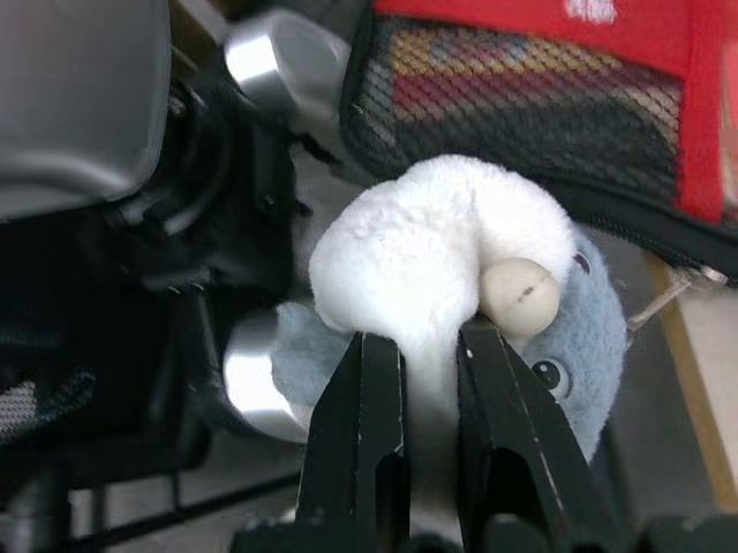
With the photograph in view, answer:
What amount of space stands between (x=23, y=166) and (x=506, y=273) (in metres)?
0.167

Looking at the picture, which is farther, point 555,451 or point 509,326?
point 509,326

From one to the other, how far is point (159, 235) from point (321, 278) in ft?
0.688

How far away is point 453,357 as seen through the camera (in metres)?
0.079

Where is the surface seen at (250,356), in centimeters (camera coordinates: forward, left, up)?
(25.7, 6.3, -4.6)

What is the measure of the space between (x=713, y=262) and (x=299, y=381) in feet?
0.450

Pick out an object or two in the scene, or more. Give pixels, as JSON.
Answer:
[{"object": "striped handle", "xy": [496, 81]}]

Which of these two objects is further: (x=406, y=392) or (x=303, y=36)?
(x=303, y=36)

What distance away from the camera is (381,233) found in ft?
0.281

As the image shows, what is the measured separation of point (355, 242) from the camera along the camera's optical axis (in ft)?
0.285

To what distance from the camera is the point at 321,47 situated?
347mm

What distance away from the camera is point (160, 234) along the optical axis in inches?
10.55

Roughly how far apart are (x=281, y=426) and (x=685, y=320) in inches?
7.70

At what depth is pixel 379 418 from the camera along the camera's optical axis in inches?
2.55

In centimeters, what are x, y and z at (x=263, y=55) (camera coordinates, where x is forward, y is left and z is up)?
(31.9, 7.0, 15.5)

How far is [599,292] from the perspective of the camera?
10.2 centimetres

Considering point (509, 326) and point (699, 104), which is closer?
point (509, 326)

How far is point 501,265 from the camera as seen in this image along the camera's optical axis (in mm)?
92
